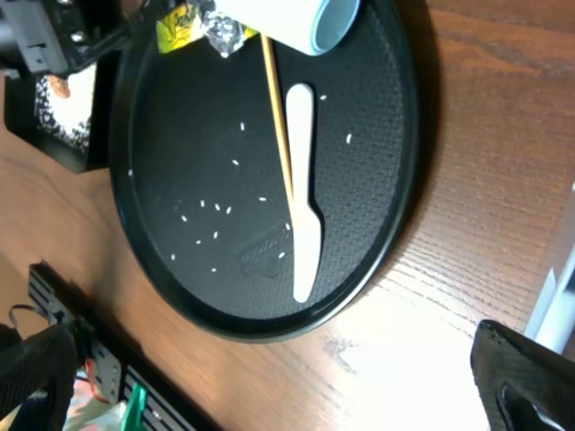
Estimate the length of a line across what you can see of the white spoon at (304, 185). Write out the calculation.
Actual size ~ 16.7 cm
Edge pixels: (300, 84), (309, 294)
Size in the image = sqrt((309 - 300)**2 + (294 - 84)**2) = 210 px
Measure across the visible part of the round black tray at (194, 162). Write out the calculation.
Actual size ~ 25.1 cm
Edge pixels: (252, 40), (290, 337)
Size in the image = sqrt((290 - 252)**2 + (337 - 40)**2) = 299 px
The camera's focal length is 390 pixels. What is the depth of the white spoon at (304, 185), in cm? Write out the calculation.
Distance = focal length * actual size / size in the image = 390 * 16.7 / 210 = 31.0 cm
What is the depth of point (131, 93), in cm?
43.9
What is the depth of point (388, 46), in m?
0.258
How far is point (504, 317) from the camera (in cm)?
23.4
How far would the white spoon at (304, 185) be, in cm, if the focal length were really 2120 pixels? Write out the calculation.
Distance = focal length * actual size / size in the image = 2120 * 16.7 / 210 = 168.6 cm
